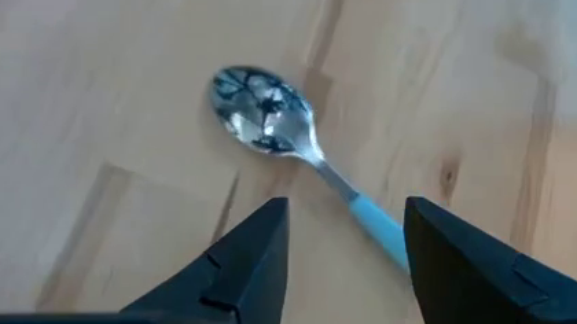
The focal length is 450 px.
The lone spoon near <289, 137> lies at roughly 0.167 m from the camera.
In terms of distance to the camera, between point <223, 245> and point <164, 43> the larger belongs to point <164, 43>.
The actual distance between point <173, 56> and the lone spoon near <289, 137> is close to 0.052 m.
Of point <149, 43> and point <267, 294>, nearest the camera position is point <267, 294>.
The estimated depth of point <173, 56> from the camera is 0.168 m.
